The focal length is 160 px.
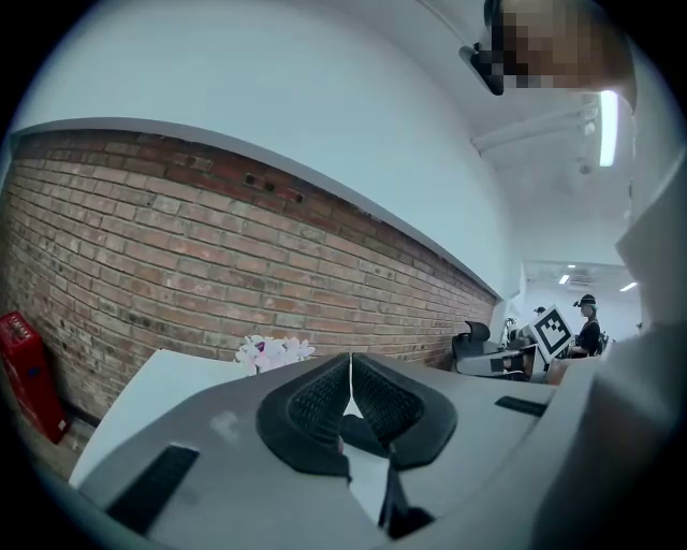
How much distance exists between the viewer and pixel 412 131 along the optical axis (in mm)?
677

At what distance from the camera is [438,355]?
47.06 inches

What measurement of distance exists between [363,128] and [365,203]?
0.326 meters

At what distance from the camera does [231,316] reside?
49.0 centimetres

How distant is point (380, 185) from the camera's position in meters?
0.589

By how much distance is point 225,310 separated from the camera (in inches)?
18.92

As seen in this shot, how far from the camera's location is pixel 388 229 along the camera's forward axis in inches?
31.60

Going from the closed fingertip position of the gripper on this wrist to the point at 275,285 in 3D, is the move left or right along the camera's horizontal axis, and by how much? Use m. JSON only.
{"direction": "left", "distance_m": 0.269}

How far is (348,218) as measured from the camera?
689 mm

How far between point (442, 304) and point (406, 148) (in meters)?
1.072

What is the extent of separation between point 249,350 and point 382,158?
0.797 metres

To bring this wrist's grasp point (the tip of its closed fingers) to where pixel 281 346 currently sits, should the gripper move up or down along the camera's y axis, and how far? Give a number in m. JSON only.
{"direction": "down", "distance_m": 0.118}

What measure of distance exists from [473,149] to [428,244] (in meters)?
1.401

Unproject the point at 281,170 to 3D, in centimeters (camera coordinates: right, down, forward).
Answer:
(-24.8, -39.6, 53.3)

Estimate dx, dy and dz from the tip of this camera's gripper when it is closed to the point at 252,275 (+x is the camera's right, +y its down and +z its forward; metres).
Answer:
(-0.337, -0.048, 0.412)

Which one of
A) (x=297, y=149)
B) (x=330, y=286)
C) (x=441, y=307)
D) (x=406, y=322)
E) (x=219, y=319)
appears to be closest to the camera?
(x=297, y=149)

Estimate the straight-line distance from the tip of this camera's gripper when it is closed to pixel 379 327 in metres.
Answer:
0.764

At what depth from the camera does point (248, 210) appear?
19.54 inches

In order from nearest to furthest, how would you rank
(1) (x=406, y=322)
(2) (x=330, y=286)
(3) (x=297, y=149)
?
(3) (x=297, y=149) → (2) (x=330, y=286) → (1) (x=406, y=322)

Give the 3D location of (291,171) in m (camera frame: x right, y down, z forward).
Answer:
(-0.191, -0.355, 0.490)

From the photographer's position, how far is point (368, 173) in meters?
0.558

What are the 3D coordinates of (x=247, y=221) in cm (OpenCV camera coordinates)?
(-34.5, -18.2, 49.9)

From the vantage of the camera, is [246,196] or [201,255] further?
[246,196]

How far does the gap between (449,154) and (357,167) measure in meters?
0.876

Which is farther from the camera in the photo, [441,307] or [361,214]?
[441,307]

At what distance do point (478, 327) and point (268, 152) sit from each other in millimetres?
1580

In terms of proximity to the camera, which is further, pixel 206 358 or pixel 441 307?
pixel 441 307
